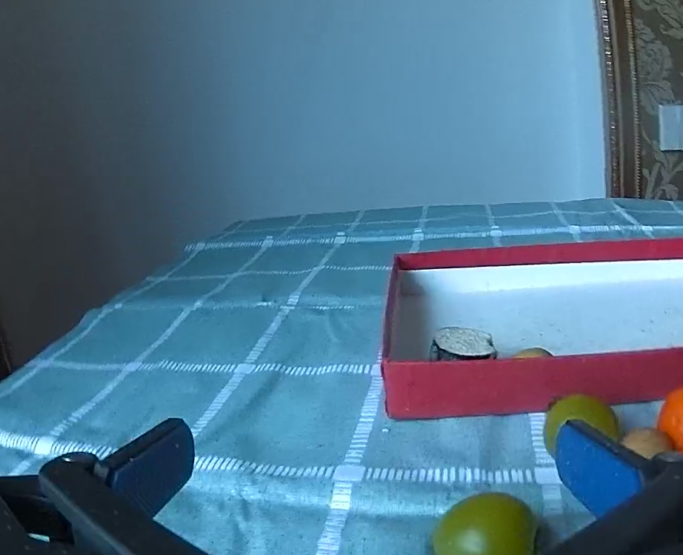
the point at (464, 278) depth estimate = 0.43 metres.
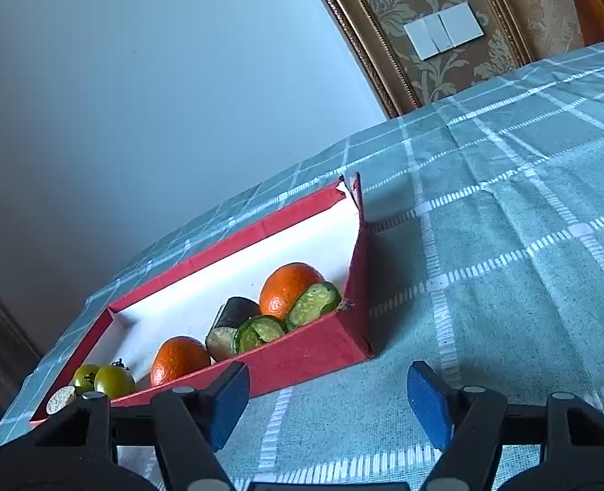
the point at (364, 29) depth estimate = 0.77 metres.
